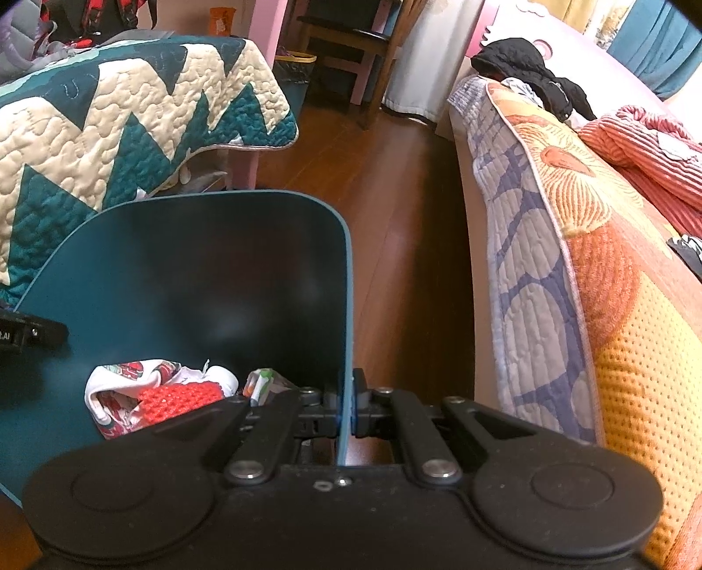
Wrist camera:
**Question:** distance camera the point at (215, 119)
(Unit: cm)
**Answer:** Roughly 46.8 centimetres.

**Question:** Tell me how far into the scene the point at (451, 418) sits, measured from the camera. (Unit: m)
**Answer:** 0.078 metres.

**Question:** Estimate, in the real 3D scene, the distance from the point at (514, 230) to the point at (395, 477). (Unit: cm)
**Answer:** It comes to 33.8 centimetres.

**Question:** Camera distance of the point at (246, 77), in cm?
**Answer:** That's 45.4 centimetres.

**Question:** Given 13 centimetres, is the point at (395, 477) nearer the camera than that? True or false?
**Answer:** True.

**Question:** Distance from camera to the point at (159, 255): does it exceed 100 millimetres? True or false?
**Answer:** True.

